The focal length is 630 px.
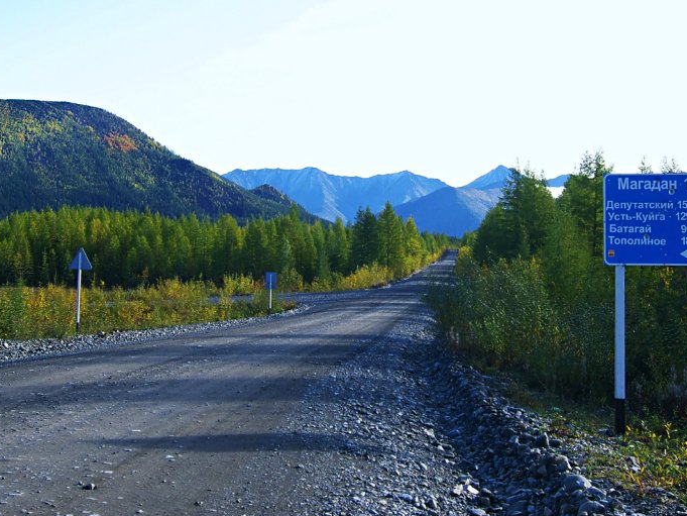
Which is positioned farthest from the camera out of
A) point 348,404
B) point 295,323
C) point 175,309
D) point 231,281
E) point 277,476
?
point 231,281

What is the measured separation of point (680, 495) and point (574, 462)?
1087 mm

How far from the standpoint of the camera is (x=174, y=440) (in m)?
6.86

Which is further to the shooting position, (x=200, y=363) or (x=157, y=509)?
(x=200, y=363)

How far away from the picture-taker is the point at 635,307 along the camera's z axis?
40.1 feet

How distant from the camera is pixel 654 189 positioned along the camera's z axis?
8078 mm

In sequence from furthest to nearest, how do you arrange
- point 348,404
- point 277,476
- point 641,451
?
point 348,404 → point 641,451 → point 277,476

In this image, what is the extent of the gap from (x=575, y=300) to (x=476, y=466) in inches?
397

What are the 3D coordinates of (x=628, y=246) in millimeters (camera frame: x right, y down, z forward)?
(3731, -145, 8181)

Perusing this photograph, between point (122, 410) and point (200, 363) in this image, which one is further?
point (200, 363)

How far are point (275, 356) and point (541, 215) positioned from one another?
29676 mm

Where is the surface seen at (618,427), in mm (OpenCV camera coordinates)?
(3507, 2158, 7995)

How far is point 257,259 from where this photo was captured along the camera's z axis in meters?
78.8

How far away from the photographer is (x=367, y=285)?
56736 mm

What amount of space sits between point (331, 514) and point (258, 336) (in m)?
13.1

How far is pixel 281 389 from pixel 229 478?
176 inches

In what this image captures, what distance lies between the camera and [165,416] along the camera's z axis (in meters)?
7.98

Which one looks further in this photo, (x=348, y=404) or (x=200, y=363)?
(x=200, y=363)

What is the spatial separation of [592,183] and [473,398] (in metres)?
25.5

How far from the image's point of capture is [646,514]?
4.96 m

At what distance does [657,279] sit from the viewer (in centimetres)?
1548

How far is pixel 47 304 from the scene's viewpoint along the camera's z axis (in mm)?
24068

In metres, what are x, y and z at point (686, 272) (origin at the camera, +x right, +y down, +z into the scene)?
(7.21, 0.30, 13.16)
